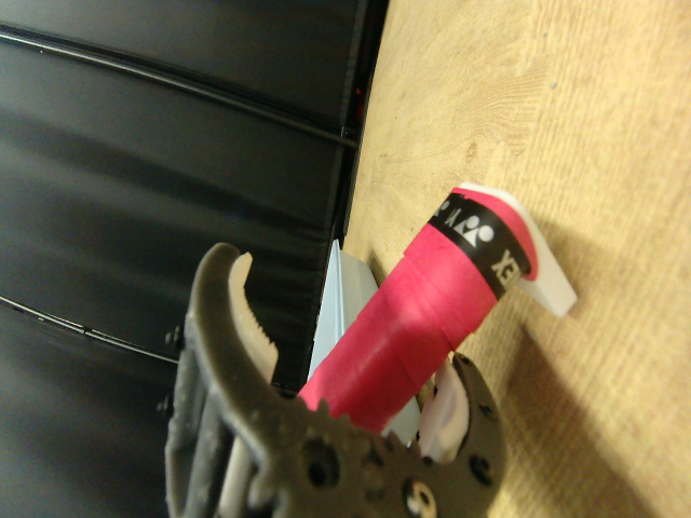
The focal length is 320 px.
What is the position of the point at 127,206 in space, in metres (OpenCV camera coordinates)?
(-0.448, -0.054, 0.704)

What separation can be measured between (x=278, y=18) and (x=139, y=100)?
0.331m

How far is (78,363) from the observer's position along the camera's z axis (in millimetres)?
716

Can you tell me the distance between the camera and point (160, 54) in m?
0.648

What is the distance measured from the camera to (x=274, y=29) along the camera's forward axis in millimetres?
651

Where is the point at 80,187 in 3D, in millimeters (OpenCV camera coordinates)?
(-548, -95, 696)

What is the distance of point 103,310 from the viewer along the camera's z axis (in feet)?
2.442

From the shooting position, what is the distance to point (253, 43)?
65.4 cm

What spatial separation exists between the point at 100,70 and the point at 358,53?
532 millimetres

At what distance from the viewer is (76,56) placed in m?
0.641

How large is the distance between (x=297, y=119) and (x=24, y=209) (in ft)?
2.114

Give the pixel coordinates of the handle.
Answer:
(406, 323)

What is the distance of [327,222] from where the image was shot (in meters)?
0.754

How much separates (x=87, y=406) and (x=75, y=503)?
218 millimetres

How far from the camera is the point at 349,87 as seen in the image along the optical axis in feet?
2.256
